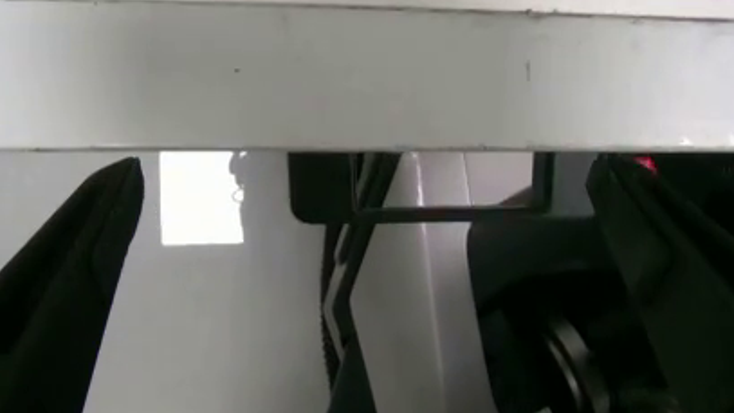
What's the length of the vector from the surface at [148, 330] to the surface at [467, 401] in centimetres?
32.2
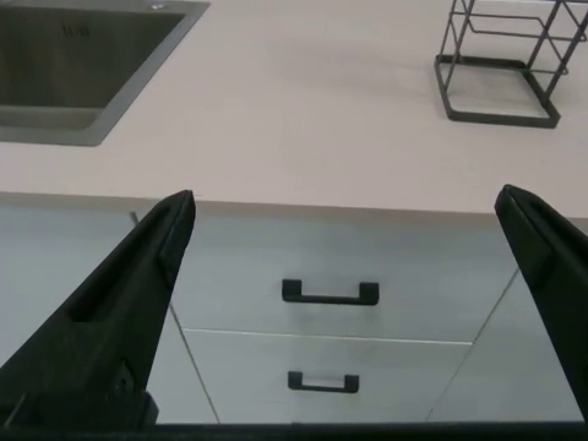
What's the length of the vector from the surface at [433, 333] to the surface at [572, 254] in centimetres?
40.6
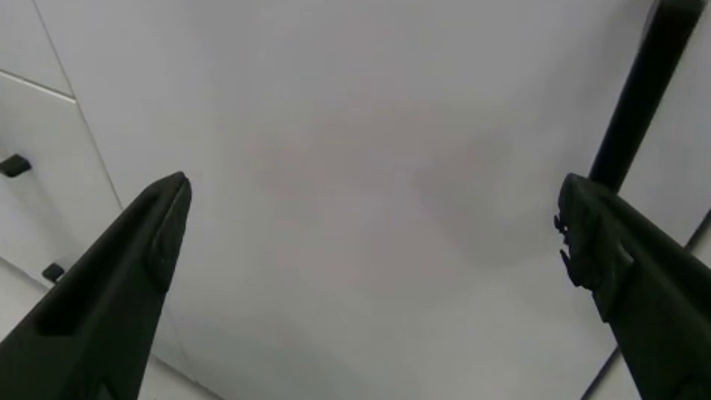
What's the length of the vector from the surface at [689, 394] to the surface at [386, 229] in centimetres?
18.1
